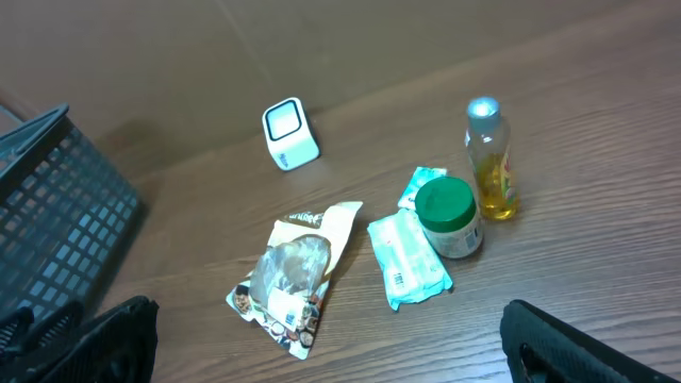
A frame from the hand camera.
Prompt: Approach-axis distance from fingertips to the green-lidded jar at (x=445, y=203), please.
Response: 27.4cm

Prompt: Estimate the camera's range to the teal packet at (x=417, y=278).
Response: 41.2cm

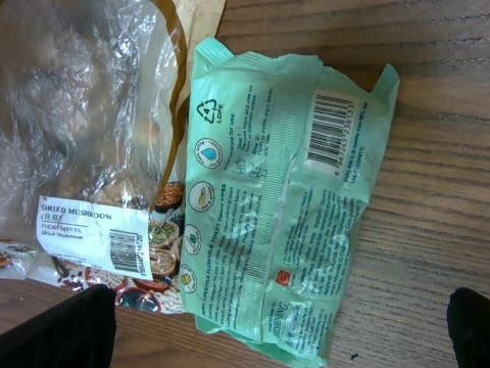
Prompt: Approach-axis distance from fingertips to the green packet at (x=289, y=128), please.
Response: 4.5cm

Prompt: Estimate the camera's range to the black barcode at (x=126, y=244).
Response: 14.9cm

